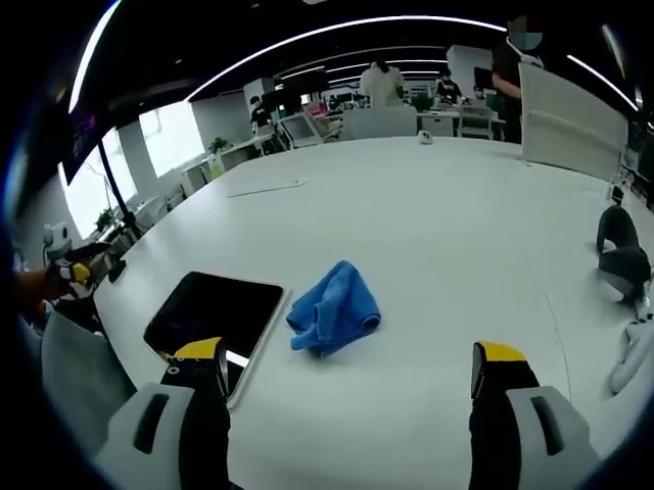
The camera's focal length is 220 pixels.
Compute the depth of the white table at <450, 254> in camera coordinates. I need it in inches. Somewhere near 9.7 in.
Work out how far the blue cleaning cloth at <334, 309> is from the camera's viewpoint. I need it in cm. About 17.7 cm from the camera.
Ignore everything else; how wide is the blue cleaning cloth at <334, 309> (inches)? My estimate is 3.4 in.
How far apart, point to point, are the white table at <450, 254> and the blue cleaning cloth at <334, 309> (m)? Looks like 0.165 m.
